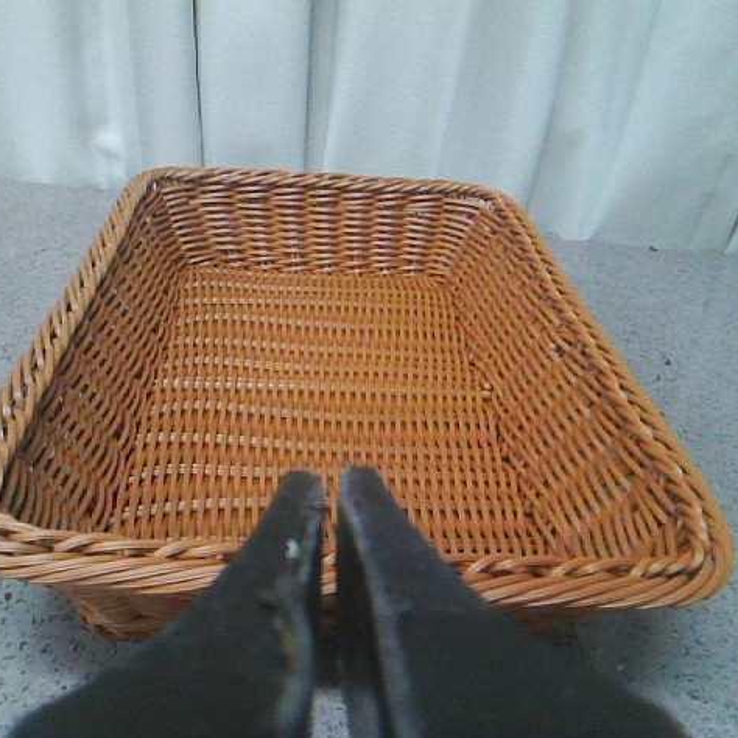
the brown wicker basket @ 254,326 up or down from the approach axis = down
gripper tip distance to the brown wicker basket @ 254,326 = 32 centimeters
